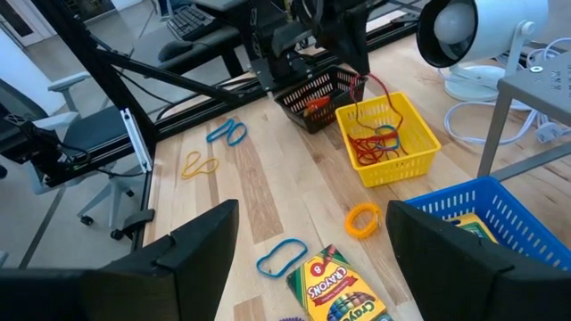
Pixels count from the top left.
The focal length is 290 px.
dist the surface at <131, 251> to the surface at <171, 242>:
48.7 cm
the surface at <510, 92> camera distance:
27.4 cm
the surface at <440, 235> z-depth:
7.5 cm
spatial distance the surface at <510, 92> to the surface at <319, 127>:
32.1 cm
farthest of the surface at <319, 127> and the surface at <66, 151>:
The surface at <66, 151>
